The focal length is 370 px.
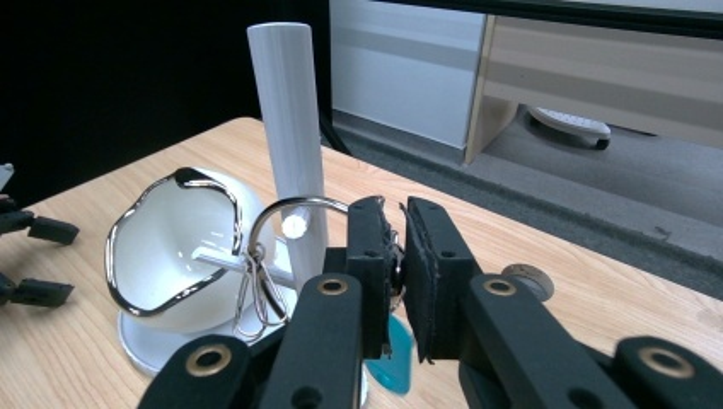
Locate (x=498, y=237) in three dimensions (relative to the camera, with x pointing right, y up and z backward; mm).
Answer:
(154, -38, -414)

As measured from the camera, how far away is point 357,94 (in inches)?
70.97

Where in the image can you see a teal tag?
(393,358)

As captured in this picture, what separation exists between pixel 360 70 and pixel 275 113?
1.695 metres

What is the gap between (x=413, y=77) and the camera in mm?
1571

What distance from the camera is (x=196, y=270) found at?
0.348m

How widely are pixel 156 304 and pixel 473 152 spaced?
5.004ft

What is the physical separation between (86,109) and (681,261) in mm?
1828

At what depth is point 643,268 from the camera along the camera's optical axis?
1.162 m

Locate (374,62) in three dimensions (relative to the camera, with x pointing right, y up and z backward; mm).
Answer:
(60, 632, -1646)

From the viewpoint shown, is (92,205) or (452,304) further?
(92,205)

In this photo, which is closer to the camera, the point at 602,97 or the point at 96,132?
the point at 96,132

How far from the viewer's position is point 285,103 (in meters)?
0.123

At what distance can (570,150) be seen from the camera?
1.727m

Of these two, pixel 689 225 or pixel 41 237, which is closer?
pixel 41 237

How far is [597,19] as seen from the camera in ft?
2.874

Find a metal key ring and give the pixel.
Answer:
[290, 210]

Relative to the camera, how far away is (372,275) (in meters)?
0.079

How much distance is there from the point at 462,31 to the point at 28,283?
4.614 ft
